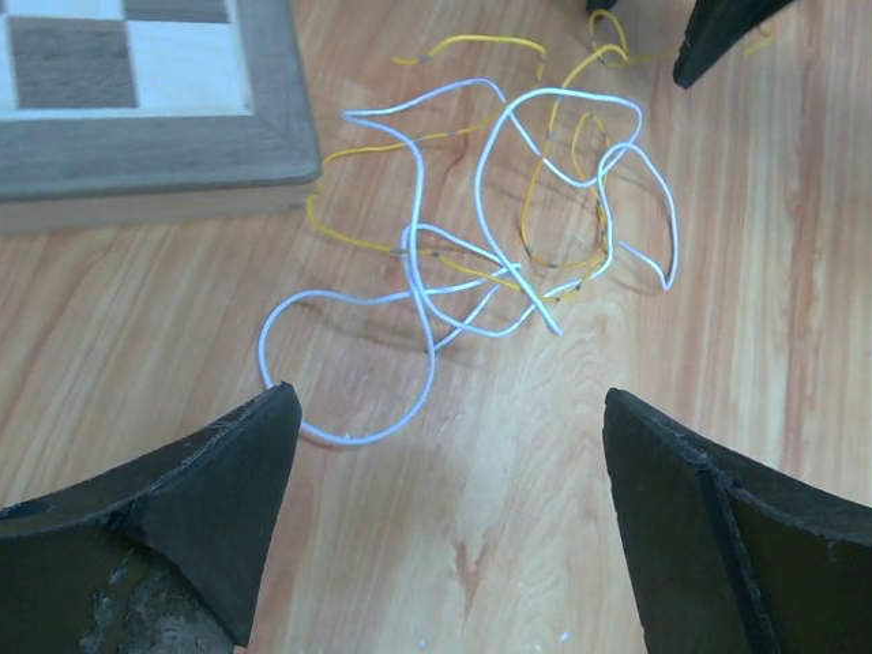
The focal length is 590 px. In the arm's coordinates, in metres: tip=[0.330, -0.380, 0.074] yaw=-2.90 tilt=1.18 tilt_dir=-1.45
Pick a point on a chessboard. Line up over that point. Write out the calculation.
Chessboard: pixel (97, 105)
Going straight down, the gripper lands at: (398, 428)
Error right in the image ≈ -0.101 m
Error up in the image ≈ 0.086 m
Image right, in the arm's axes = (cos(yaw), sin(yaw)) = (cos(-2.90), sin(-2.90)) = (-0.971, -0.239)
Image up, in the arm's axes = (-sin(yaw), cos(yaw)) = (0.239, -0.971)
Move = error right × image right + error up × image up = -0.101 × (-0.971, -0.239) + 0.086 × (0.239, -0.971) = (0.119, -0.059) m
Target = tip + move = (0.330, -0.380) + (0.119, -0.059) = (0.449, -0.439) m
Distance to move = √(0.119² + (-0.059)²) = 0.133 m
Already lined up (within 0.02 m)? 0.133 ≥ 0.02, so no
